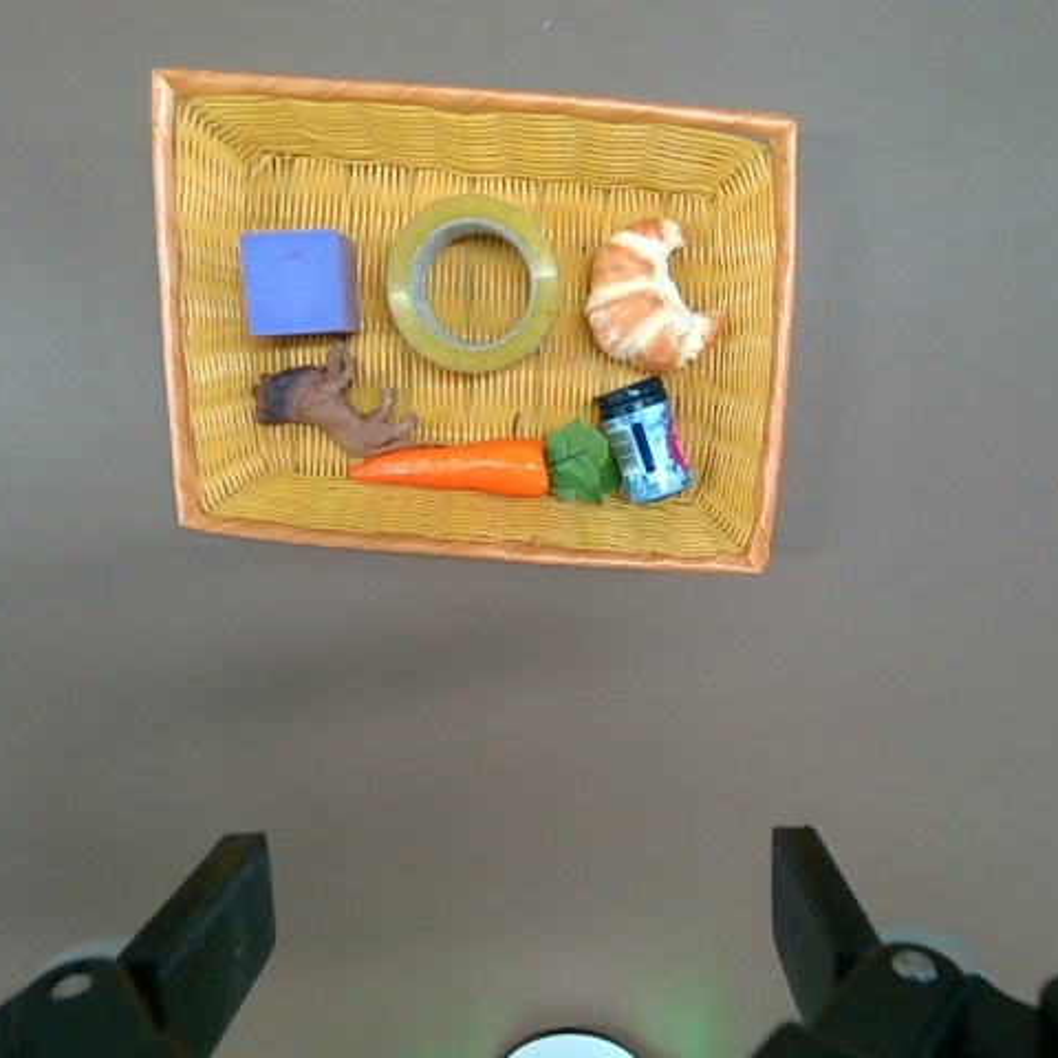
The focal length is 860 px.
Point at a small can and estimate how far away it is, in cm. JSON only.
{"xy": [635, 413], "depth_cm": 56.4}
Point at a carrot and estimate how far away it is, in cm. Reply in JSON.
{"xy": [510, 463], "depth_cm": 58.4}
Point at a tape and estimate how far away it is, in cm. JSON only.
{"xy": [466, 214], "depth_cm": 54.6}
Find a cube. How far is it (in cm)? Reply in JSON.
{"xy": [298, 274], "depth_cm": 53.4}
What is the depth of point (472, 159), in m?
0.560
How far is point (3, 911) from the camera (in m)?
0.668
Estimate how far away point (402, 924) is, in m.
0.669
